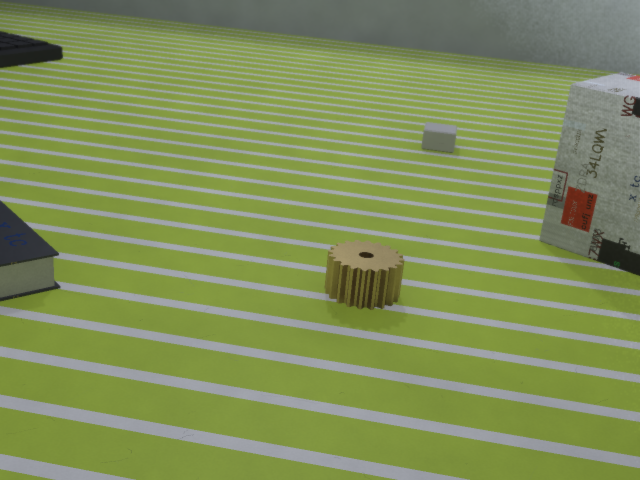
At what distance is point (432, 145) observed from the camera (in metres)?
0.61

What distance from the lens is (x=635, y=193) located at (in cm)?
41.8

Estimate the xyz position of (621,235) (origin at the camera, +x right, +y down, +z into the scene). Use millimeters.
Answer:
(157, -2, 428)

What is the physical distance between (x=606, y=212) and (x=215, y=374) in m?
0.24

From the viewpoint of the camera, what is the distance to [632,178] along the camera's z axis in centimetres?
41.7

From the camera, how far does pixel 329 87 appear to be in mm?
792

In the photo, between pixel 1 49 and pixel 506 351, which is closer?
pixel 506 351

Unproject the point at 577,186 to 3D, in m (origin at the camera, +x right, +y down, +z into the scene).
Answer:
(0.138, -0.029, 0.437)

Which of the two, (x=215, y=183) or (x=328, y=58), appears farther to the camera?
(x=328, y=58)

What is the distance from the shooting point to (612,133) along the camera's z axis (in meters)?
0.42

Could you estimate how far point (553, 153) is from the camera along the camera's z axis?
0.64 m

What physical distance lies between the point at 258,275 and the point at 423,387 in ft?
0.36

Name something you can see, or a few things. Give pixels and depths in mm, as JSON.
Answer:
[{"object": "gear", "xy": [364, 274], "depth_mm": 359}]

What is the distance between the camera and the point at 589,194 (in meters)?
0.43

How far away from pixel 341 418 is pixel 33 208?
23.8cm

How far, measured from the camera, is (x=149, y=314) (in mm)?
344

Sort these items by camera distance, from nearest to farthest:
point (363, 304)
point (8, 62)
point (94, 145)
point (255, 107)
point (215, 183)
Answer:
point (363, 304), point (215, 183), point (94, 145), point (255, 107), point (8, 62)

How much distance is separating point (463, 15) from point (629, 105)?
0.65m
